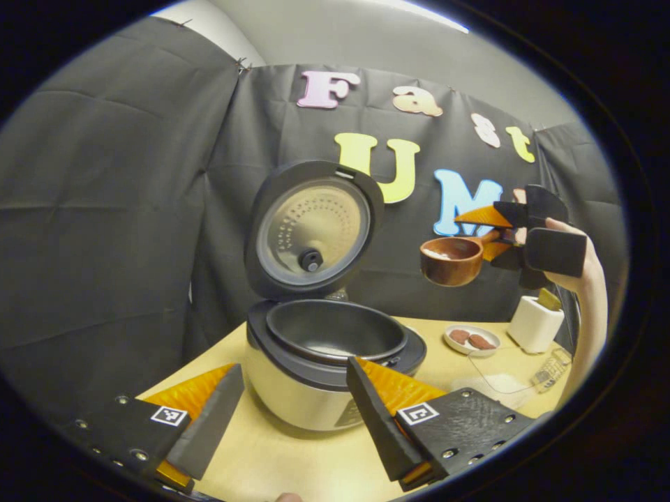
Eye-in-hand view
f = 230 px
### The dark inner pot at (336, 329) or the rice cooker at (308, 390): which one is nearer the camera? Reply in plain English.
From the camera's viewpoint, the closer of the dark inner pot at (336, 329) and the rice cooker at (308, 390) is the rice cooker.

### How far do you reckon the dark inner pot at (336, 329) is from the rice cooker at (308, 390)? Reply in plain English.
The 3D distance between the dark inner pot at (336, 329) and the rice cooker at (308, 390) comes to 0.231 m.

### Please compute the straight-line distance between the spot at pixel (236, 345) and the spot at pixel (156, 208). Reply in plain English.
The real-world distance between the spot at pixel (236, 345) and the spot at pixel (156, 208) is approximately 0.551 m.

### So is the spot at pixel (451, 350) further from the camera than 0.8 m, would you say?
No.

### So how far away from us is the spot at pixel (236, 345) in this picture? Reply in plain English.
From the viewpoint of this photo, the spot at pixel (236, 345) is 0.430 m away.

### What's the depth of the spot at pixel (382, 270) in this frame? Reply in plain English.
The camera sees the spot at pixel (382, 270) at a depth of 0.863 m.

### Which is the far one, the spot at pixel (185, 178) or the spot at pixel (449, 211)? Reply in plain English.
Between the spot at pixel (449, 211) and the spot at pixel (185, 178), the one that lies farther from the camera is the spot at pixel (449, 211).

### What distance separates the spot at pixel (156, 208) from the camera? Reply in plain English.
Seen from the camera, the spot at pixel (156, 208) lies at a depth of 0.539 m.

